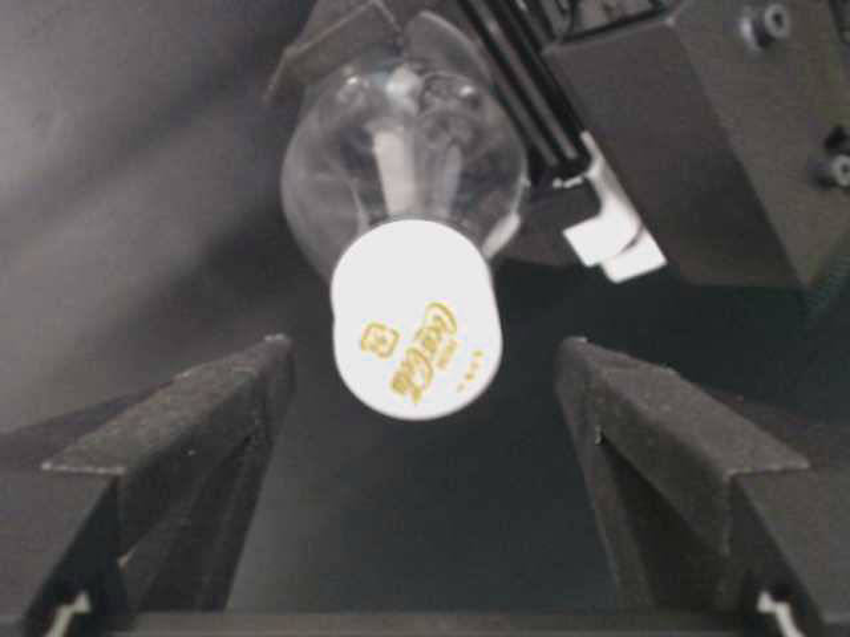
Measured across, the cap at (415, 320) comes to 32 millimetres.
